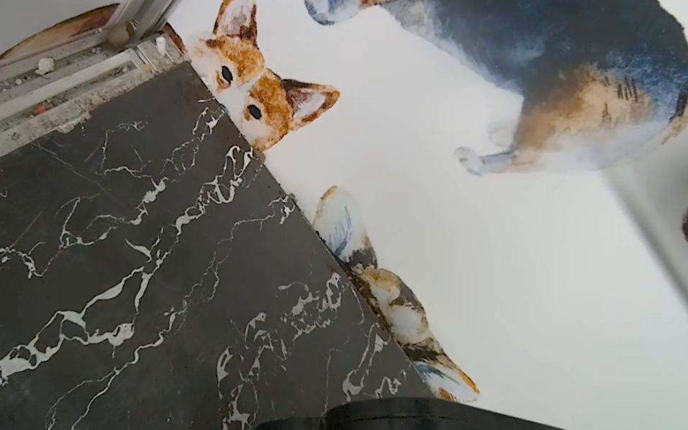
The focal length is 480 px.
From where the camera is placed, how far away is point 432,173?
485mm

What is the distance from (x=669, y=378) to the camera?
51.2 cm

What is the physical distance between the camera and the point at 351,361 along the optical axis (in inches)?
19.12

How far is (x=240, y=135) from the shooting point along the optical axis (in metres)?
0.492

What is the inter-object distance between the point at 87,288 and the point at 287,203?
23.8cm

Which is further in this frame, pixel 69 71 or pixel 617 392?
pixel 617 392

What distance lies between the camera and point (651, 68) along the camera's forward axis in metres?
0.395

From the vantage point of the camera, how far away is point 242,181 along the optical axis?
466 mm

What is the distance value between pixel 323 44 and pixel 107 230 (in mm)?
255

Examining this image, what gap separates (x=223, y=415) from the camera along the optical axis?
1.145 ft

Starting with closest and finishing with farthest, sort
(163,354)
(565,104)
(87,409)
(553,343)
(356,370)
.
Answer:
(87,409)
(163,354)
(565,104)
(356,370)
(553,343)

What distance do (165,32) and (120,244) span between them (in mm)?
256

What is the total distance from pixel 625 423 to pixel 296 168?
0.413 meters

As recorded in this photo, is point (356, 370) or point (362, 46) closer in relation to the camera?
point (362, 46)

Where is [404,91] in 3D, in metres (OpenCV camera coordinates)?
(0.049, -0.105, 0.456)

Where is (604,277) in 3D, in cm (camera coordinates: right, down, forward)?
(22.5, 5.2, 48.4)

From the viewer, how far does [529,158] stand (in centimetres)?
45.2

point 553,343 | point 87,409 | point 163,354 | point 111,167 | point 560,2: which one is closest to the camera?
point 87,409

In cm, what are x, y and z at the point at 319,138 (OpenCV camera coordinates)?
(-3.0, -7.4, 50.5)

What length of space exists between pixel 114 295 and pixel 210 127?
0.199 m

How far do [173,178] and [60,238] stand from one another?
11.6cm

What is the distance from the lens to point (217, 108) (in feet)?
1.576
